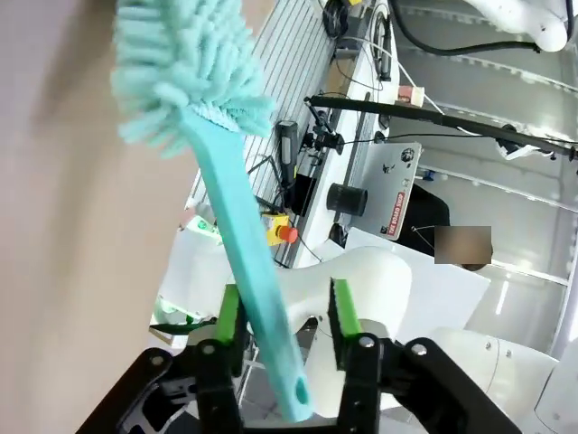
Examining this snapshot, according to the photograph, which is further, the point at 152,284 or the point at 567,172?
the point at 567,172

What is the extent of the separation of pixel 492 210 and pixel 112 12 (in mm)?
2821

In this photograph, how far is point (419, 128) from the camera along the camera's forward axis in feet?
8.752

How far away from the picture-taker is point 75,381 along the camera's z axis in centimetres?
26.4

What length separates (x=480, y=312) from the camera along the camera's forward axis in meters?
2.310

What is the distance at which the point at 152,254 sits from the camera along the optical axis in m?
0.340

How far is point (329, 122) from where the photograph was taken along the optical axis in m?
0.865

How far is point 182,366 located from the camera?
9.8 centimetres

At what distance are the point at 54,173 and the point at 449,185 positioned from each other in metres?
2.765

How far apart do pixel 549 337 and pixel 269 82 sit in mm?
2938

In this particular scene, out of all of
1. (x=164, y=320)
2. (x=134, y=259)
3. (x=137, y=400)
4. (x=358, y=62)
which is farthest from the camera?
(x=358, y=62)

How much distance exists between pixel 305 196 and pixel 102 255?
658mm

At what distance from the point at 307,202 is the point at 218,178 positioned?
0.753 meters

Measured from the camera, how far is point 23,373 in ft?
0.670

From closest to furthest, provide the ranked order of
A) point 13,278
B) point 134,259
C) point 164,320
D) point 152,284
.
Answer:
point 13,278 → point 134,259 → point 152,284 → point 164,320

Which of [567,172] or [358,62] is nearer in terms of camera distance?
[358,62]

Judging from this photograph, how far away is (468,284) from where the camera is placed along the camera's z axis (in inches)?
26.28

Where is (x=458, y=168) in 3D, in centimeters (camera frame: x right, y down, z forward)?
(142.8, -45.3, 249.6)

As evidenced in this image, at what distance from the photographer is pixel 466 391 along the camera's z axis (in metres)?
0.080

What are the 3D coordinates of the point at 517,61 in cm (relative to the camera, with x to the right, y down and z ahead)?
(222.7, -156.0, 236.0)

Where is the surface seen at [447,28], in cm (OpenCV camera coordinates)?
(162.4, -198.7, 267.6)

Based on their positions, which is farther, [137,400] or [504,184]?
[504,184]

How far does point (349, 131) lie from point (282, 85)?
0.306 meters
